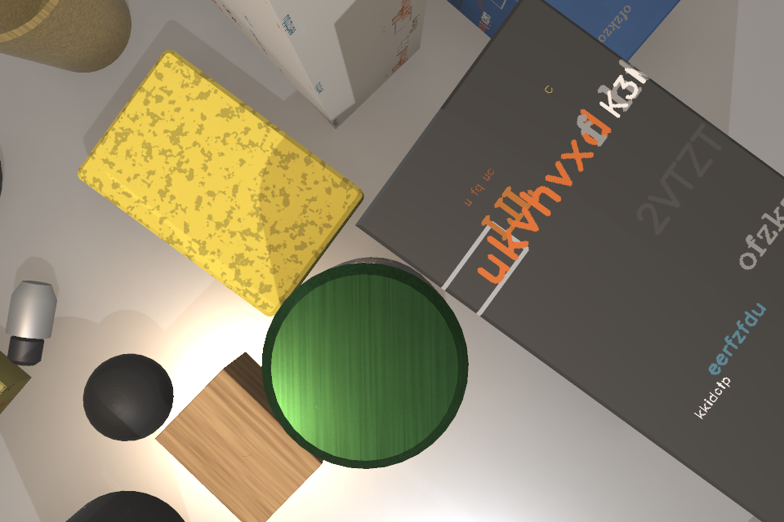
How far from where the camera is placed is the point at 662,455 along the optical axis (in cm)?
40.9

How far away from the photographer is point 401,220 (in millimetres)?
184

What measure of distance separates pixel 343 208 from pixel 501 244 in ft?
0.670

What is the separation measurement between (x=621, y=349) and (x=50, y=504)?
32.7 cm

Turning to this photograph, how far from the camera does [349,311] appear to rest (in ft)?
0.975

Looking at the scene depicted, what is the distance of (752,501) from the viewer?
7.28 inches

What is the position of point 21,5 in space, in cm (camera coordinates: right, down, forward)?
(-16.9, -11.7, 38.6)

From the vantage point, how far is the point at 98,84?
0.405 m

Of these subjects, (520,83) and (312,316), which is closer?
(520,83)

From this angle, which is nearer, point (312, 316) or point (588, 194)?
point (588, 194)

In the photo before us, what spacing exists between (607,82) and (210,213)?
0.237 meters

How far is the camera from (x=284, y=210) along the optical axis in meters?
0.382

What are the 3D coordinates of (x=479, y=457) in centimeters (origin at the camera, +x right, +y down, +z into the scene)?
(4.3, 9.5, 40.9)

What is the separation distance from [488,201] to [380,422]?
0.448 ft

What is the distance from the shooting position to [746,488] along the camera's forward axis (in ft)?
0.606

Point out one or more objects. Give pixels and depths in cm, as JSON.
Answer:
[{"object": "can", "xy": [365, 364], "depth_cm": 29.7}, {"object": "sponge", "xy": [220, 183], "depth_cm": 38.1}]

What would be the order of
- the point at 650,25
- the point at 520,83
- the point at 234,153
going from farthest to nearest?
the point at 234,153
the point at 650,25
the point at 520,83

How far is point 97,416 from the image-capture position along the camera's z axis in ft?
1.218
